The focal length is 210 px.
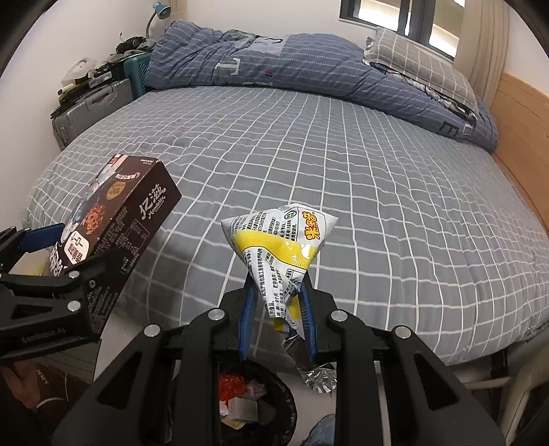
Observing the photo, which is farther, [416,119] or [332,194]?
[416,119]

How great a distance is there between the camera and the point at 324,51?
2.202 feet

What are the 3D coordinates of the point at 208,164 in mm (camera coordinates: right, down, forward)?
(-132, -109, 367)

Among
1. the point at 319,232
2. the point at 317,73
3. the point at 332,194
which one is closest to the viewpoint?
the point at 319,232

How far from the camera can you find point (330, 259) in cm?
24.6

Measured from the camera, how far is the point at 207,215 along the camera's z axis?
290 mm

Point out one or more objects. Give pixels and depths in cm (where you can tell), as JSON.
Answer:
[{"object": "dark trash bin", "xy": [254, 401]}, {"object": "blue duvet", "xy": [275, 65], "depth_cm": 72.0}, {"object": "bed", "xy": [343, 165], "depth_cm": 40.1}, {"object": "grey suitcase", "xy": [89, 113]}]

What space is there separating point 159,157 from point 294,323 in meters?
0.427

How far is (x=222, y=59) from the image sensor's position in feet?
2.440

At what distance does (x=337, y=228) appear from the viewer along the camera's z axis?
289 millimetres

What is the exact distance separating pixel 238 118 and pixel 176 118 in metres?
0.210

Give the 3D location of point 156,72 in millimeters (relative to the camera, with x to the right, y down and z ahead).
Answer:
(-608, -746, 706)

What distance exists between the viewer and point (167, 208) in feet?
0.451

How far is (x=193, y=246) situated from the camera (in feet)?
0.814

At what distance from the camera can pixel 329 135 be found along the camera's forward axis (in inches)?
20.10

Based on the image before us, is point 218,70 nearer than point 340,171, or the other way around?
point 340,171

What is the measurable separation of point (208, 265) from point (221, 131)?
0.373 meters

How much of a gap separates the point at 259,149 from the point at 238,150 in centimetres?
4.4
